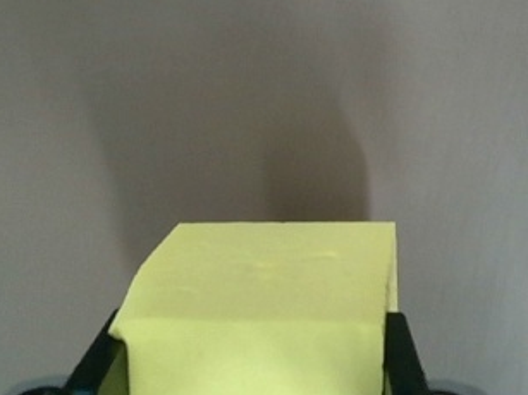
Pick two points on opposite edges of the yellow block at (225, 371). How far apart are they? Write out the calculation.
Real size ≈ 5.3 cm
Endpoints: (124, 371), (387, 371)
Apparent size = 387 - 124 = 263 px
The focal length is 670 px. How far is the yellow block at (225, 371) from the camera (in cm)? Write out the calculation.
Depth = focal length × real size / apparent size = 670 × 5.3 / 263 = 13.5 cm
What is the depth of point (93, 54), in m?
0.210
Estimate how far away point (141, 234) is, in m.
0.219
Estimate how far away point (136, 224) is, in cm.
21.9
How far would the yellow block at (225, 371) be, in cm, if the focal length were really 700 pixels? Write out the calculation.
Depth = focal length × real size / apparent size = 700 × 5.3 / 263 = 14.1 cm
